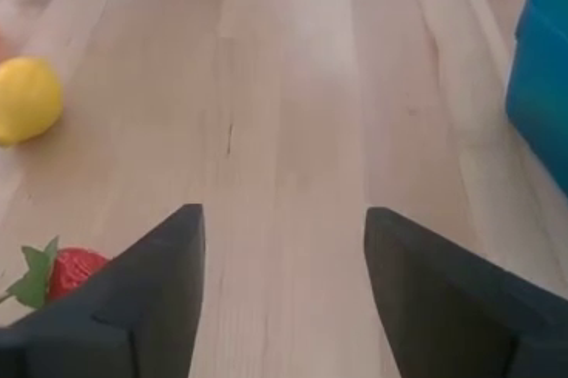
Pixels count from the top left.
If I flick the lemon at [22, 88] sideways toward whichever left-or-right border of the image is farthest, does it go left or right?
right
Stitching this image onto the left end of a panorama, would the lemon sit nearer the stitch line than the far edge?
no
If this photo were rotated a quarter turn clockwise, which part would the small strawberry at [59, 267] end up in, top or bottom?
top
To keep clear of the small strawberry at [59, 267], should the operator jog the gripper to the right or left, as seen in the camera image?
right
